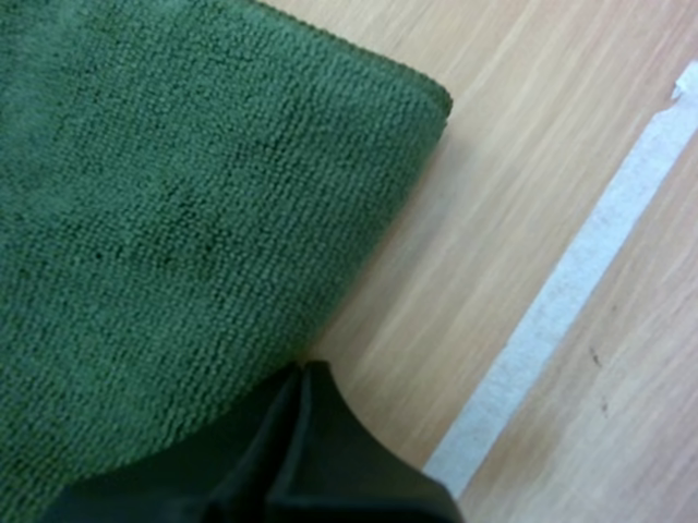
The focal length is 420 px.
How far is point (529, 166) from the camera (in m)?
0.127
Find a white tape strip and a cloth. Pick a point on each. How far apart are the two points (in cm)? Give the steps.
White tape strip: pixel (515, 371), depth ≈ 11.9 cm
Cloth: pixel (212, 158), depth ≈ 10.5 cm
Difference in the image plane ≈ 9.8 cm
Depth difference = 11.9 - 10.5 = 1.4 cm
Distance = √(difference in the image plane² + depth difference²) = √(9.8² + 1.4²) = 9.9 cm
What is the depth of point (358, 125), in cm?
10.3
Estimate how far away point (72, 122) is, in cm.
11.2
